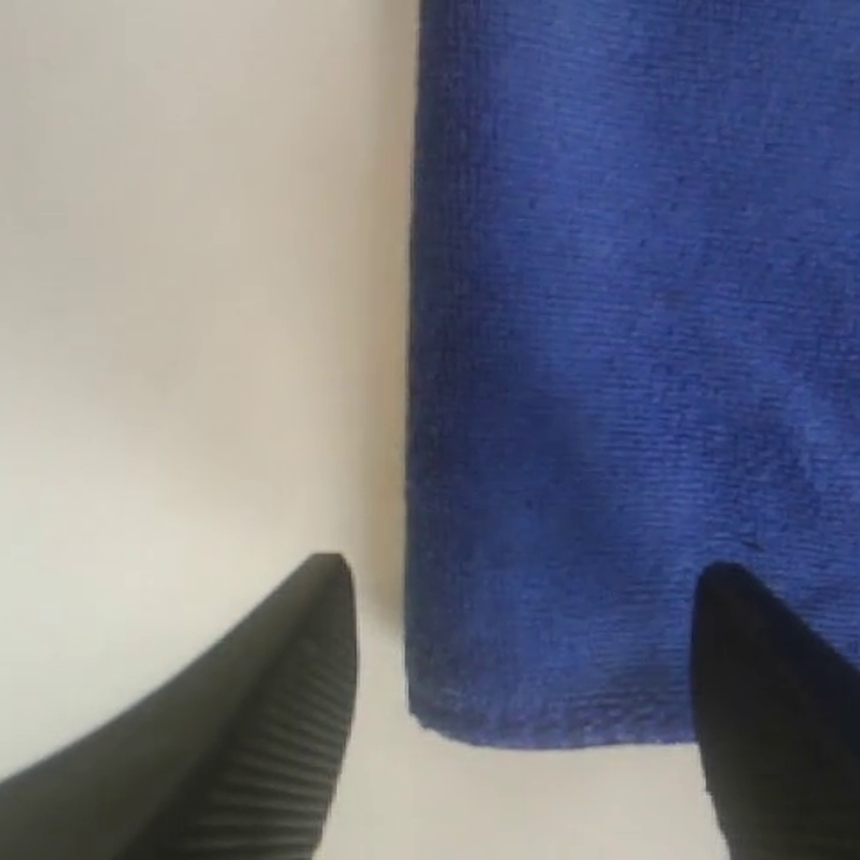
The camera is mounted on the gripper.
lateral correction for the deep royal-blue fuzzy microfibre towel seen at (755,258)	right
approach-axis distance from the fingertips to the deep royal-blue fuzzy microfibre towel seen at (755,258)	1 in
